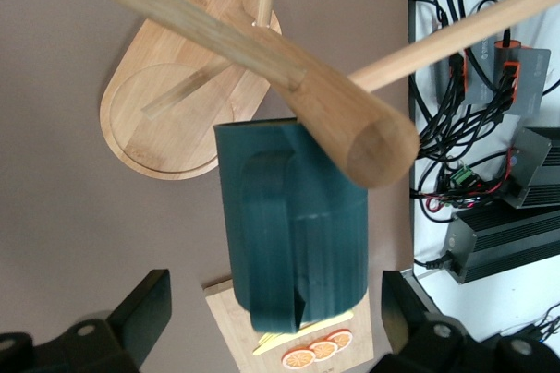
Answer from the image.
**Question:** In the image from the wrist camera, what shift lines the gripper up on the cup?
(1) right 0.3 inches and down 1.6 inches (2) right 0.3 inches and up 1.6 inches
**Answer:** 2

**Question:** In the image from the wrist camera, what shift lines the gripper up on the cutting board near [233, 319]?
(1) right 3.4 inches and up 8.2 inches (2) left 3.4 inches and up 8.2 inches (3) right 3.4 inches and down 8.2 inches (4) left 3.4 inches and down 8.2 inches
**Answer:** 4

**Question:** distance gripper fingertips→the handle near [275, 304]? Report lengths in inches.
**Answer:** 0.7 inches

